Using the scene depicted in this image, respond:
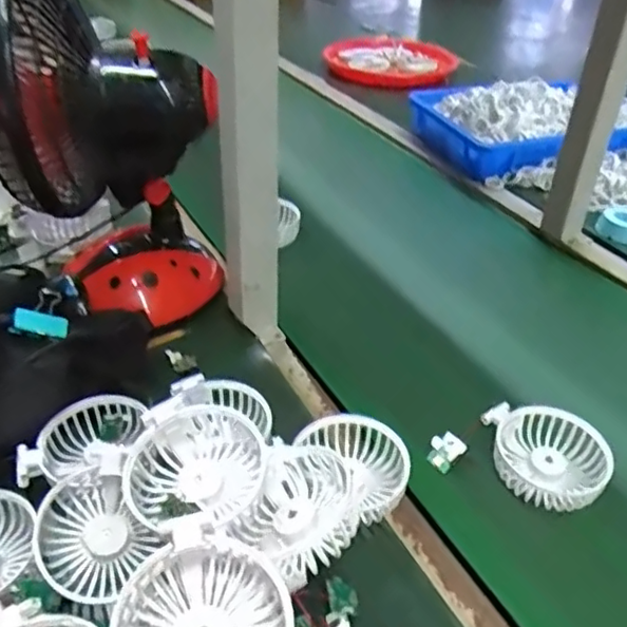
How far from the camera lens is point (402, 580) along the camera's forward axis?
44.4cm

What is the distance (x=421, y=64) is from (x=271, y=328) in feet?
3.059

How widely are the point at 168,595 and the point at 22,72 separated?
0.387 metres

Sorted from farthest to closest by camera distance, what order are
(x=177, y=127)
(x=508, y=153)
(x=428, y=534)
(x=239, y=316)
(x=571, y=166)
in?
(x=508, y=153)
(x=571, y=166)
(x=239, y=316)
(x=177, y=127)
(x=428, y=534)

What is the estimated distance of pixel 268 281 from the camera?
641 millimetres

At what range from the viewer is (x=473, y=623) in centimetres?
42.6

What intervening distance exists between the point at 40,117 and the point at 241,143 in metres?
0.151

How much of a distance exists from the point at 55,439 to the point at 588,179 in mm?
649

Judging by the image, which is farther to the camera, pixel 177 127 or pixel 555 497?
pixel 177 127

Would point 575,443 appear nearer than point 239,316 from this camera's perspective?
Yes

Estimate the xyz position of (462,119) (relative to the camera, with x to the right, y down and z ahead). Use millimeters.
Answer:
(226, -293, 971)

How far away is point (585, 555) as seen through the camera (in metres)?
0.530

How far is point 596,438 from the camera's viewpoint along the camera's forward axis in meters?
0.530

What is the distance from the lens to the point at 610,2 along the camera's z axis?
2.165 feet

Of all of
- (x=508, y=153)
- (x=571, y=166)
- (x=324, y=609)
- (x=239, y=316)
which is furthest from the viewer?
(x=508, y=153)

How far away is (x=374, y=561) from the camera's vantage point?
451mm

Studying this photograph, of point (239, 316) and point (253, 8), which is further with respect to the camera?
point (239, 316)

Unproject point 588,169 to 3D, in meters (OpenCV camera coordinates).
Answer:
(0.327, -0.172, 0.763)

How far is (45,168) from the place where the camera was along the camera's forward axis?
523 mm

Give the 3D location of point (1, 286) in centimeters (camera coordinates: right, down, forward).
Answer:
(-27.1, -2.3, 55.6)

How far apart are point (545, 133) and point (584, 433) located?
564mm

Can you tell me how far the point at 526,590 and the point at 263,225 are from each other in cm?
38.9

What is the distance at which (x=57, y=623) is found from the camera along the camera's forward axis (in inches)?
14.69
